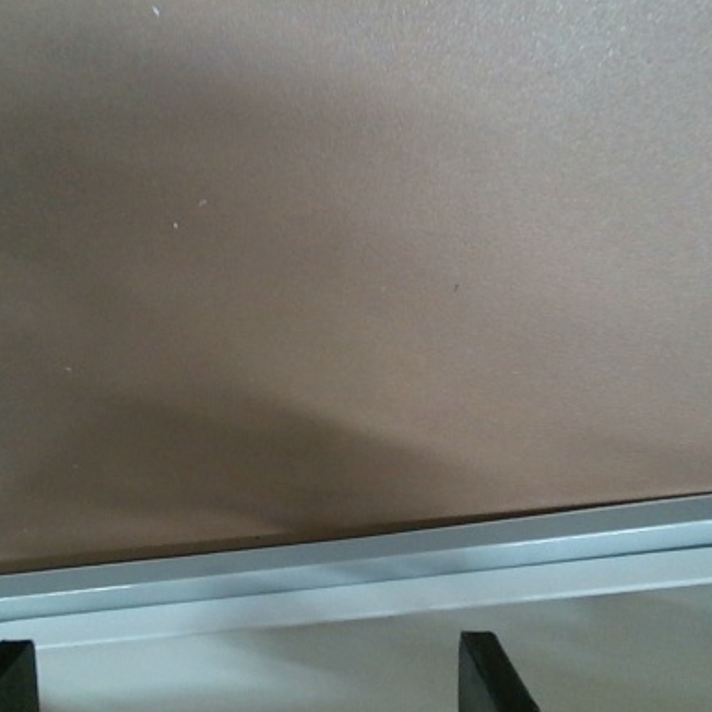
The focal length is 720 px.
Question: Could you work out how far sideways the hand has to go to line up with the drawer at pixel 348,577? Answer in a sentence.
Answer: The left/right displacement of the drawer at pixel 348,577 relative to the tool tip is 2.4 cm right.

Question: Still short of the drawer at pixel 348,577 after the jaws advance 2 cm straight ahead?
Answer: yes

